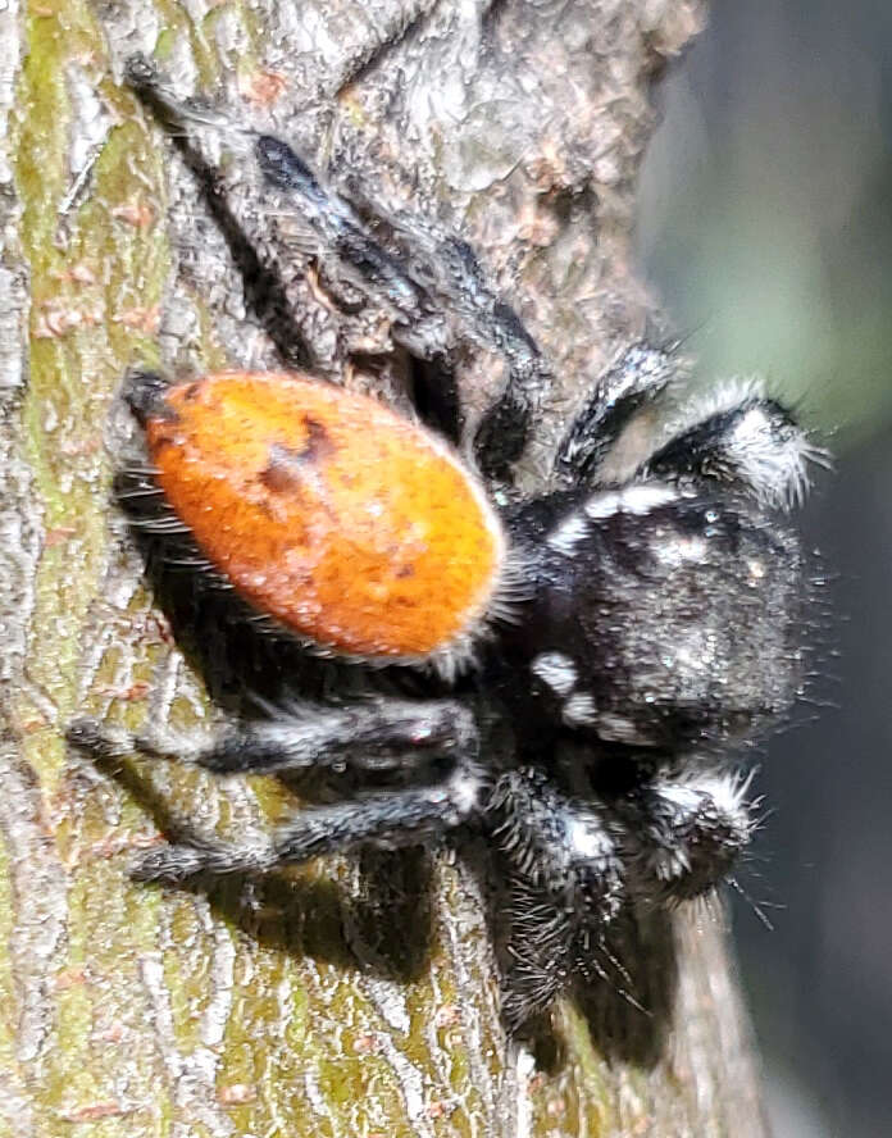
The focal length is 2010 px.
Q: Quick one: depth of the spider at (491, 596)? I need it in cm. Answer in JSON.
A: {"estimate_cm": 3.4}
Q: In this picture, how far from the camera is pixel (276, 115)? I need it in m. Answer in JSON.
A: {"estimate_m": 0.032}
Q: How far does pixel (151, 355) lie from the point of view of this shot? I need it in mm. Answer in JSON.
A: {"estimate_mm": 30}
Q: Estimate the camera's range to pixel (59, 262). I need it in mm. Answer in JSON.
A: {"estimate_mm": 29}
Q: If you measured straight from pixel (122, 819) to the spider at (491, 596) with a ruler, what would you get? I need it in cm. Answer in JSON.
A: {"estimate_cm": 0.8}
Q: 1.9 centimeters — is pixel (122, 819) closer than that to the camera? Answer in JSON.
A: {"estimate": false}
